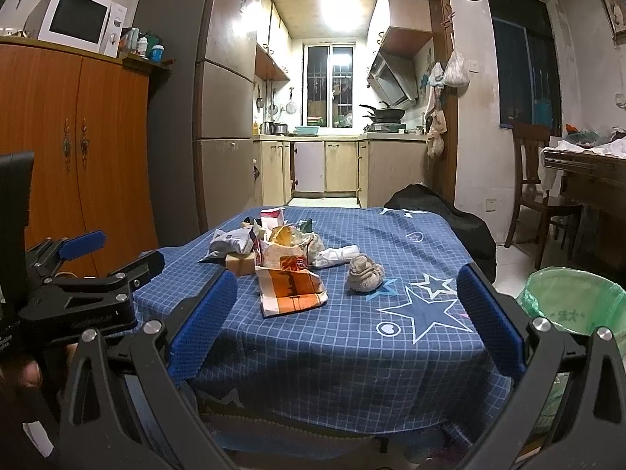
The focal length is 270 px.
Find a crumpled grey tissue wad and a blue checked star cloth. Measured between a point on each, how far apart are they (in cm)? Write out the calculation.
Crumpled grey tissue wad: at (366, 269), depth: about 38.7 cm
Blue checked star cloth: at (346, 343), depth: about 27.8 cm
Gap in the image plane: about 6.9 cm
Depth gap = 38.7 - 27.8 = 10.9 cm
Distance = sqrt(gap in the image plane^2 + depth gap^2) = sqrt(6.9^2 + 10.9^2) = 12.9 cm
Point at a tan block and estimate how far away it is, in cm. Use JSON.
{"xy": [240, 264], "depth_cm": 44.7}
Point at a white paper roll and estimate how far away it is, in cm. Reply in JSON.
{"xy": [335, 256], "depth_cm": 45.0}
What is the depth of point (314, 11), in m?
2.628
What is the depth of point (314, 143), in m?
3.507
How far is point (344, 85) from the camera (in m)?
3.875
